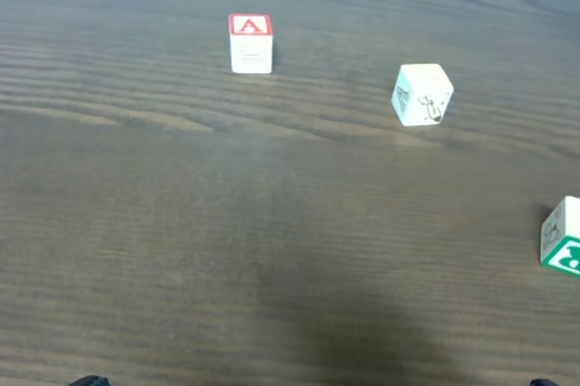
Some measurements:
Would you say the white block at (424, 87) is wider than 2.6 centimetres?
Answer: Yes
Find the depth of the white block at (424, 87).
Answer: About 29.6 centimetres
